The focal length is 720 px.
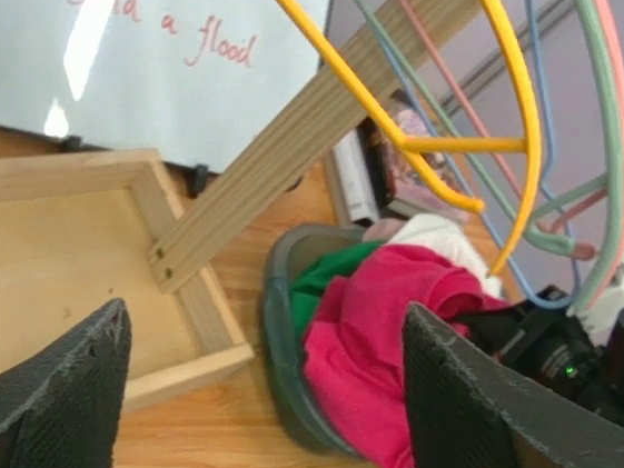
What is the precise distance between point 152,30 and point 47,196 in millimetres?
209

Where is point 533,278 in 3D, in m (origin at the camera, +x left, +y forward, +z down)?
(-0.335, 1.125, 0.068)

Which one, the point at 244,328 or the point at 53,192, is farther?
the point at 244,328

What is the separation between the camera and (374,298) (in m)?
0.656

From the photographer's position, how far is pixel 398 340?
0.636 metres

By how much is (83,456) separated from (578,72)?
1144 mm

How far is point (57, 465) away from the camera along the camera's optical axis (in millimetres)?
95

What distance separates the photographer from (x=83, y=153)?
66.9 centimetres

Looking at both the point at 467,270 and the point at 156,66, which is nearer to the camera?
the point at 467,270

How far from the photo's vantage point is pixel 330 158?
974 mm

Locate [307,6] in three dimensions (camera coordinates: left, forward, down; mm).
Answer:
(7, 852, -270)

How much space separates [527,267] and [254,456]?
618 millimetres

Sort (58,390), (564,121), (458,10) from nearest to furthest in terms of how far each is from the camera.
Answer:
(58,390) < (458,10) < (564,121)

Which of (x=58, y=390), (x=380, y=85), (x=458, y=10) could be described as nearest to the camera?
(x=58, y=390)

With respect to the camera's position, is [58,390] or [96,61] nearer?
[58,390]

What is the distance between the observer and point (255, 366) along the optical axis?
2.396 ft

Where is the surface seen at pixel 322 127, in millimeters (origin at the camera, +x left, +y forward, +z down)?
(-6, 542, -80)

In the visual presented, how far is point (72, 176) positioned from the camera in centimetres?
66.3

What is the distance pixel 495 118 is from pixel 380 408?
74.7cm

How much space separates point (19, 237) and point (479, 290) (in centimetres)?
41.2

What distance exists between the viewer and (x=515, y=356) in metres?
0.606

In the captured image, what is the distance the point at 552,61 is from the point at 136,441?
890 mm

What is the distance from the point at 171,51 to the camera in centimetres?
75.6
